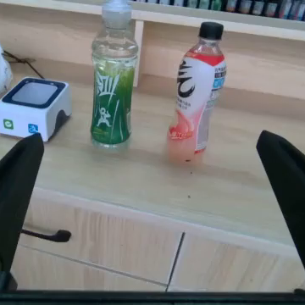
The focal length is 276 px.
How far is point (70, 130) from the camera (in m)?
0.528
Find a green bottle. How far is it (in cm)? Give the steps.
Pixel: (113, 81)
Endpoints: (94, 73), (134, 75)
Size in the image = √((134 − 94)² + (75 − 73)²) = 40 px
Actual size ≈ 5.7 cm
Depth = focal length × actual size ÷ size in the image = 276 × 5.7 ÷ 40 = 39.3 cm
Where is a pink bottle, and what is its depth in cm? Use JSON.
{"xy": [197, 92], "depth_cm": 37.0}
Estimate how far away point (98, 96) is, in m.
0.410
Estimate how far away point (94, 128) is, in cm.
45.2
